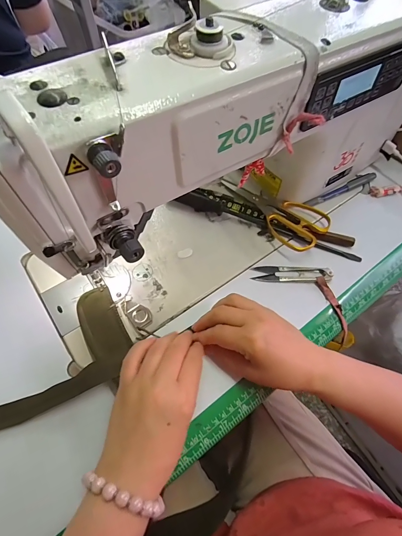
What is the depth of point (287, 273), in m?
0.378
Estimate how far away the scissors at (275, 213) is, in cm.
42.9
